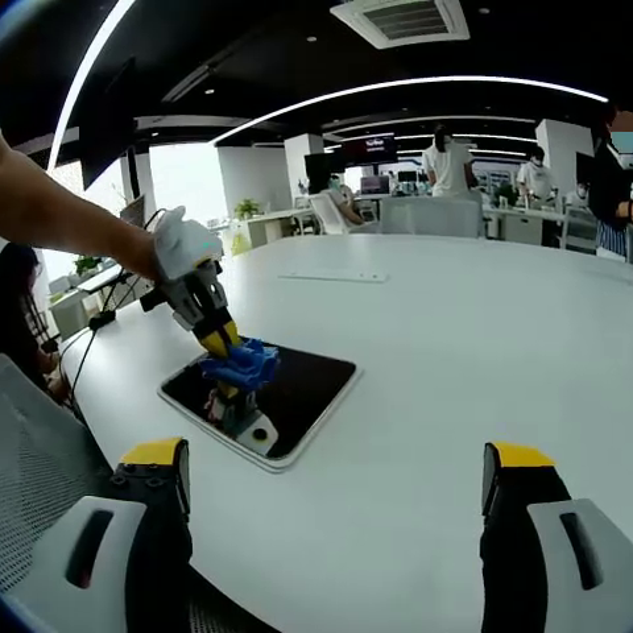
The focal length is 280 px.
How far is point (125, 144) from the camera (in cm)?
65.7
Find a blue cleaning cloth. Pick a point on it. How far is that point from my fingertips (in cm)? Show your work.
Where the fingertips would meet: at (340, 435), depth ≈ 12.8 cm
Blue cleaning cloth: at (248, 368), depth ≈ 32.1 cm
Ahead = object depth − fingertip depth = 32.1 − 12.8 = 19.3 cm
Right of the fingertips ≈ -9.3 cm
Down from the fingertips ≈ 0.0 cm
Straight-line distance = √(ahead² + right² + down²) = √(19.3² + (-9.3)² + 0.0²) = 21.4 cm
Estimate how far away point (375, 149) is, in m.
2.712
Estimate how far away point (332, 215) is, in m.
2.333
